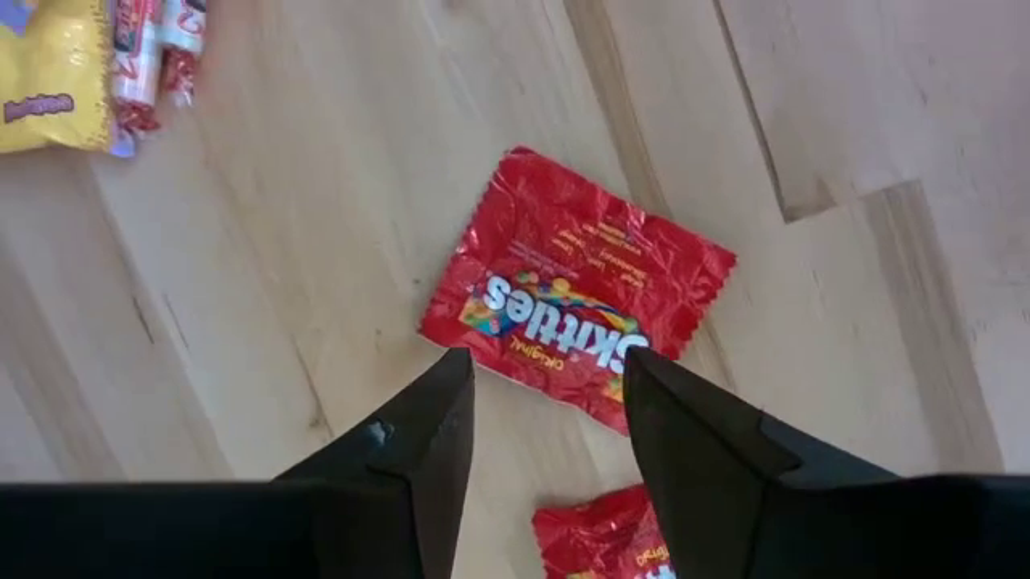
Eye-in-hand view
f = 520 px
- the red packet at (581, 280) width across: 8.2 cm
